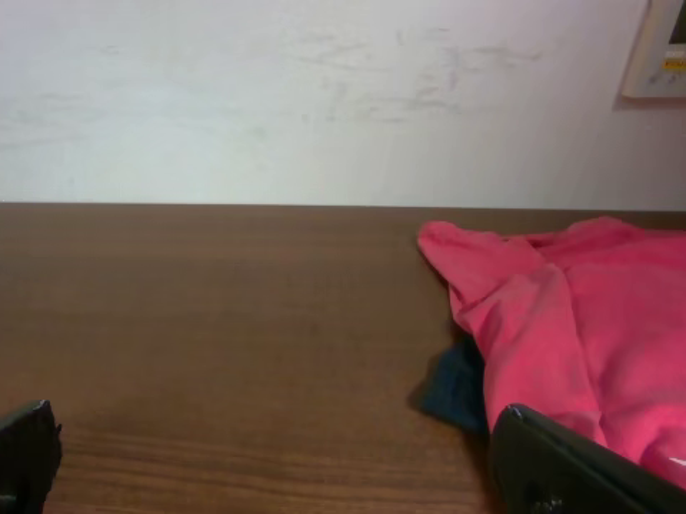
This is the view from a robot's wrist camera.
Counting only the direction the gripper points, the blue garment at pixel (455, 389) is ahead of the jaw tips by 189 mm.
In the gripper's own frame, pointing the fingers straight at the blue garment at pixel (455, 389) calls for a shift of 127 mm right and 152 mm down.
